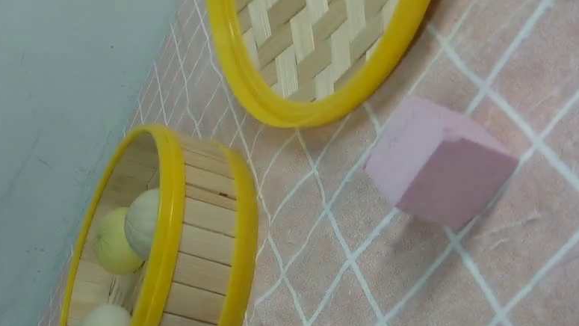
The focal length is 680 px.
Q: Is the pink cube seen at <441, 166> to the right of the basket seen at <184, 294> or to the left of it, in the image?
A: right
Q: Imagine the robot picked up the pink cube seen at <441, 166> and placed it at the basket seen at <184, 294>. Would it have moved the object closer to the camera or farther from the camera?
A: farther
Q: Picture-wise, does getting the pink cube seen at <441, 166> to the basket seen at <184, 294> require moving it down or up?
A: down
